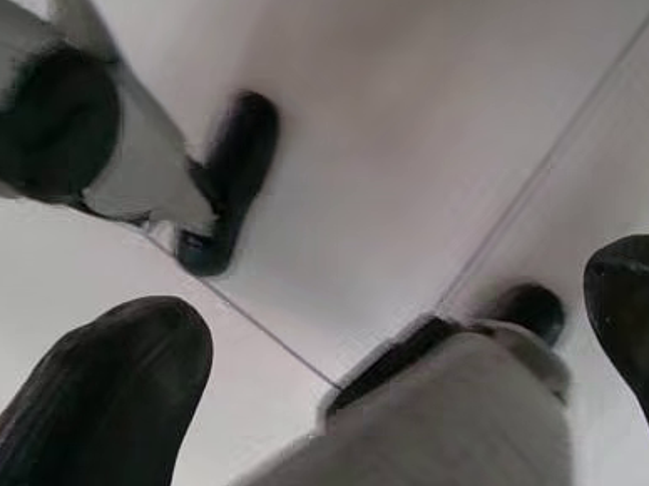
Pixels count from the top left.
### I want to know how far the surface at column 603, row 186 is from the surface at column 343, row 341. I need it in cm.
27.3 cm

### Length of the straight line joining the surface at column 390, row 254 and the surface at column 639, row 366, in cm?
54.2 cm

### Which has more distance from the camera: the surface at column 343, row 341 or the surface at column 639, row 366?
the surface at column 343, row 341

